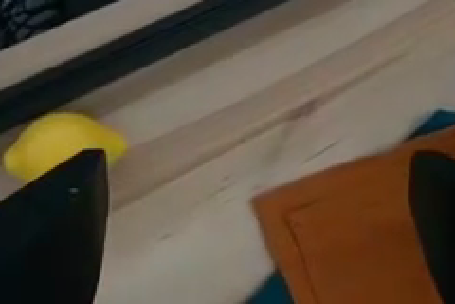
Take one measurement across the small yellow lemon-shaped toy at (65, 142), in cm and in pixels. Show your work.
Actual span ≈ 5.8 cm
Edges: (5, 154), (116, 132)
Span in the image = √((116 − 5)² + (154 − 132)²) = 113 px
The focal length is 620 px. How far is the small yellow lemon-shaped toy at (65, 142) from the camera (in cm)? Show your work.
Depth = focal length × actual span ÷ span in the image = 620 × 5.8 ÷ 113 = 31.8 cm
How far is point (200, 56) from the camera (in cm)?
36.7
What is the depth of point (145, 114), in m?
0.356
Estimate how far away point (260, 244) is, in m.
0.362
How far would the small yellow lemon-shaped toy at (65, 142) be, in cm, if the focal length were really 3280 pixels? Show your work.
Depth = focal length × actual span ÷ span in the image = 3280 × 5.8 ÷ 113 = 168.4 cm
